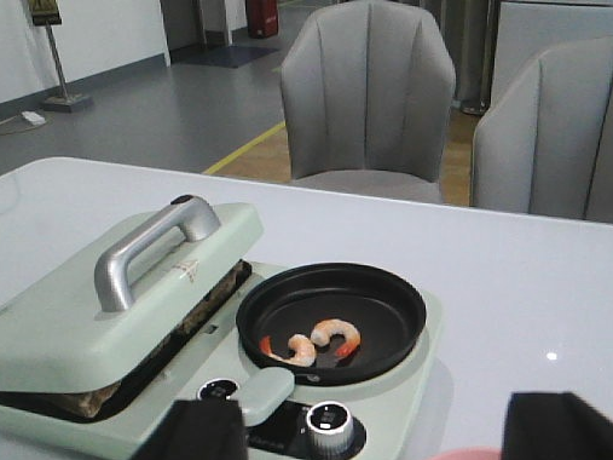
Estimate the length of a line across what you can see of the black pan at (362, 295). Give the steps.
Physical span ≈ 15.6 cm
Edge pixels: (237, 324), (423, 324)
Span in the image = 423 - 237 = 186 px
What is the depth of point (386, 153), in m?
1.772
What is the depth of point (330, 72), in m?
1.678
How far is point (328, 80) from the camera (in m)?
1.683
